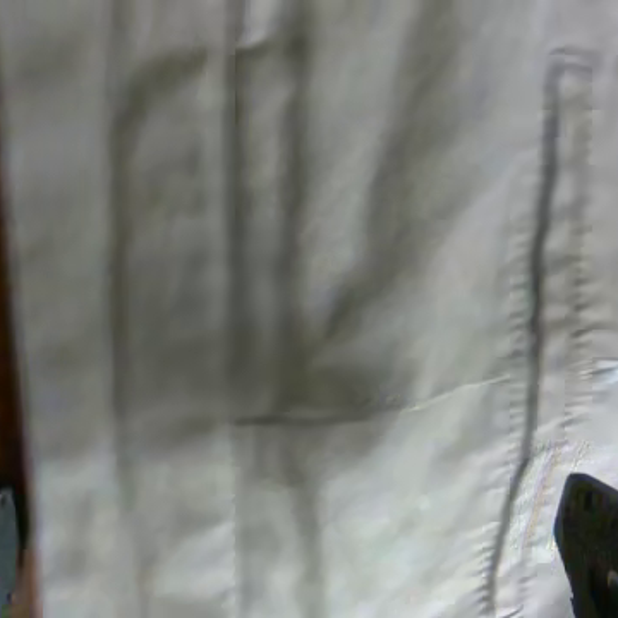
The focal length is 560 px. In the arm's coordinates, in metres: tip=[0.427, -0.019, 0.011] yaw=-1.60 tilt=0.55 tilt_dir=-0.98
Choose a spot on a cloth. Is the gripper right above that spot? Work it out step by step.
Cloth: at (393, 258)
Where the gripper would land: (233, 455)
Gap right in the picture ≈ 0.039 m
Gap up in the picture ≈ 0.041 m
Picture right, in the arm's axes = (cos(yaw), sin(yaw)) = (cos(-1.60), sin(-1.60)) = (-0.029, -1.000)
Picture up, in the arm's axes = (-sin(yaw), cos(yaw)) = (1.000, -0.029)
Move = gap right · picture right + gap up · picture up = 0.039 · (-0.029, -1.000) + 0.041 · (1.000, -0.029) = (0.040, -0.040) m
Goal = tip + move = (0.427, -0.019) + (0.040, -0.040) = (0.467, -0.059) m
Length of the move = √(0.040² + (-0.040)²) = 0.057 m
Lined up (within 0.02 m)? 0.057 ≥ 0.02, so no
